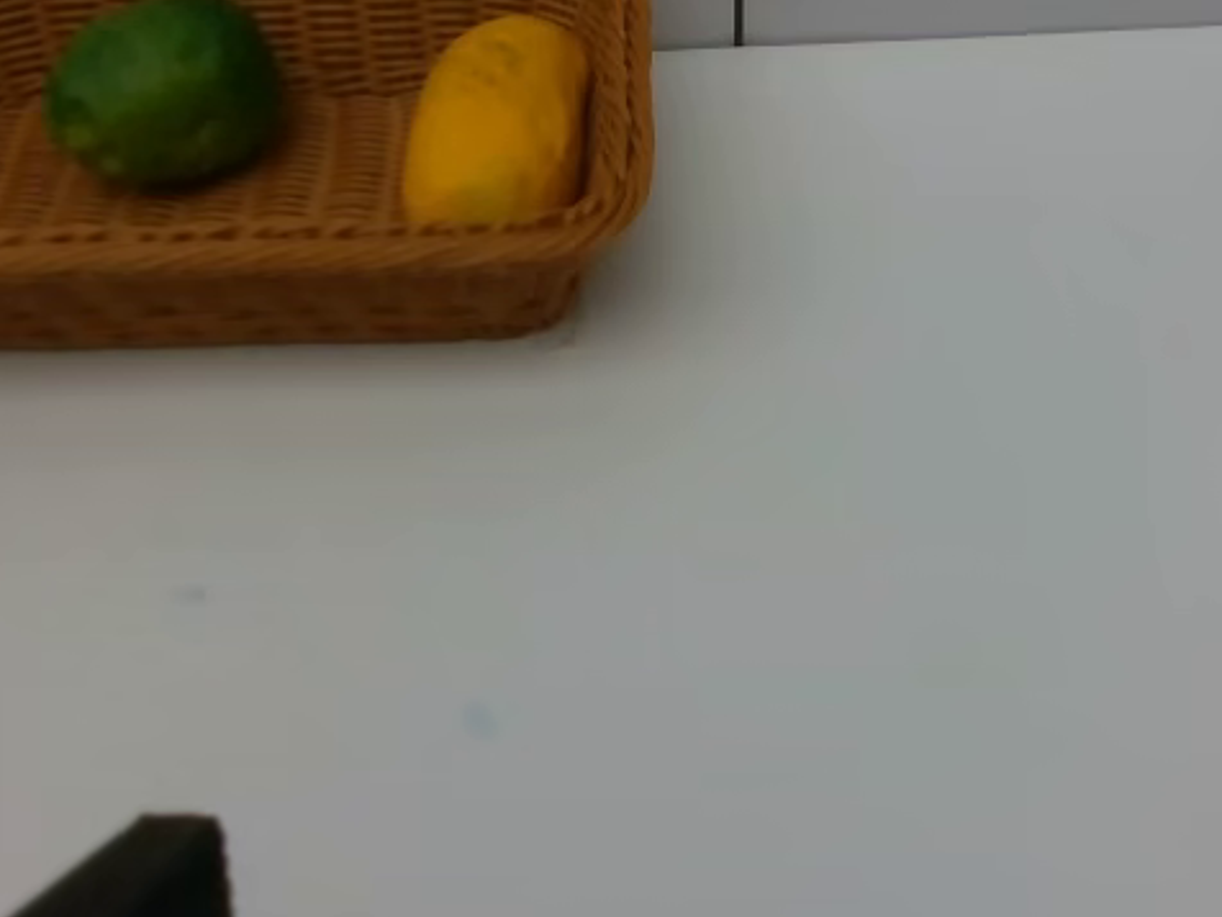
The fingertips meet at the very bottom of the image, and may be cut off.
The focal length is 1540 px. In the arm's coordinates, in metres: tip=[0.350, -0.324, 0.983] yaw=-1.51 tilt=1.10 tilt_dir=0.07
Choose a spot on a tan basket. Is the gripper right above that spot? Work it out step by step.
Tan basket: pixel (6, 250)
Spot straight below the gripper: below the image
Offset right in the image ≈ -0.218 m
Offset up in the image ≈ 0.314 m
Image right, in the arm's axes = (cos(yaw), sin(yaw)) = (cos(-1.51), sin(-1.51)) = (0.061, -0.998)
Image up, in the arm's axes = (-sin(yaw), cos(yaw)) = (0.998, 0.061)
Move = offset right × image right + offset up × image up = -0.218 × (0.061, -0.998) + 0.314 × (0.998, 0.061) = (0.300, 0.237) m
Goal = tip + move = (0.350, -0.324) + (0.300, 0.237) = (0.650, -0.087) m
Distance to move = √(0.300² + 0.237²) = 0.382 m
Lined up (within 0.02 m)? 0.382 ≥ 0.02, so no
